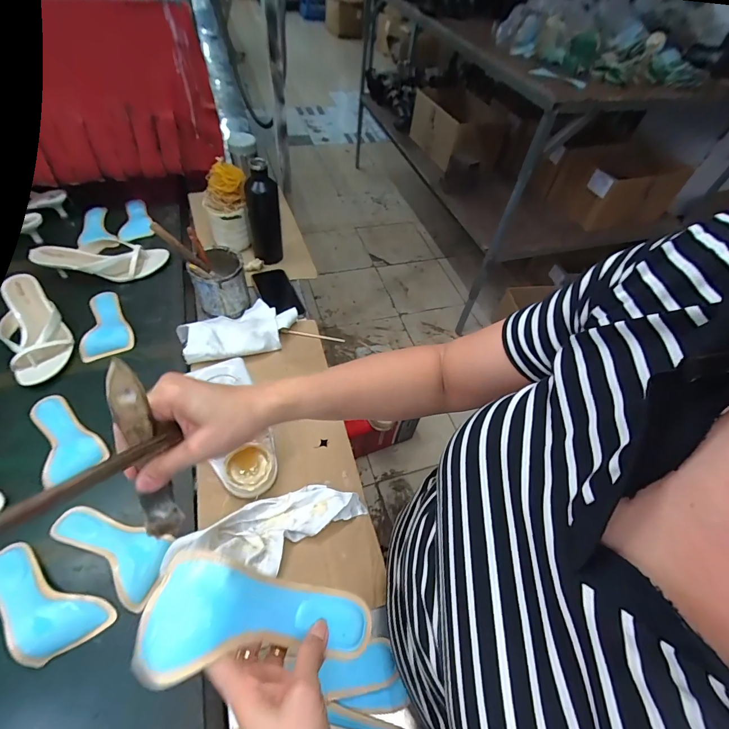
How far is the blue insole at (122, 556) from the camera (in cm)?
51.6
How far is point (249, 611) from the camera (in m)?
0.284
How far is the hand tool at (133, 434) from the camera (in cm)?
28.1
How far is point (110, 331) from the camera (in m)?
0.753
